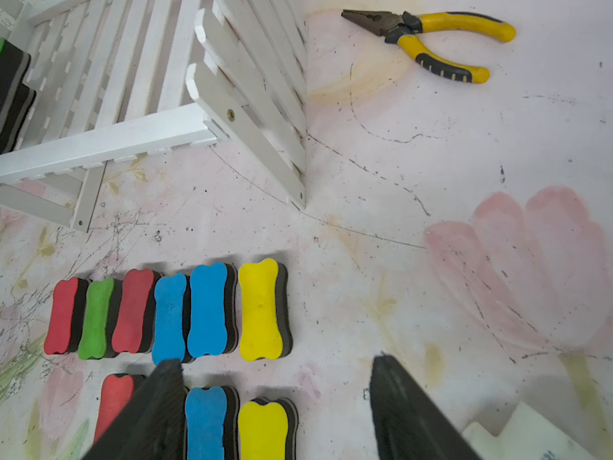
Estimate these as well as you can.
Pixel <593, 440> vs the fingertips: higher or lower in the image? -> Lower.
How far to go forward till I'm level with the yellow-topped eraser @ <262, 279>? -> About 5.8 in.
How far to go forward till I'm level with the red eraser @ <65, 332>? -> About 7.0 in.
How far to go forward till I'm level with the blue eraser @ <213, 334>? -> About 5.2 in.
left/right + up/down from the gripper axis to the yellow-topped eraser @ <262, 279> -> Left: 0.4 in; down: 3.8 in.
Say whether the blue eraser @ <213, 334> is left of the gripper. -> Yes
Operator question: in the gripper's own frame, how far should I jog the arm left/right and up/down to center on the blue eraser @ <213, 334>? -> Left: 2.0 in; down: 5.4 in.
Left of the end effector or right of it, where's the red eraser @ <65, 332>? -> Left.
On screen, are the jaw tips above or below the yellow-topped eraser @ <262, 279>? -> Below.
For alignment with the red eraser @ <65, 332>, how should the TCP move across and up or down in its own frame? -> Left: 8.5 in; down: 7.6 in.
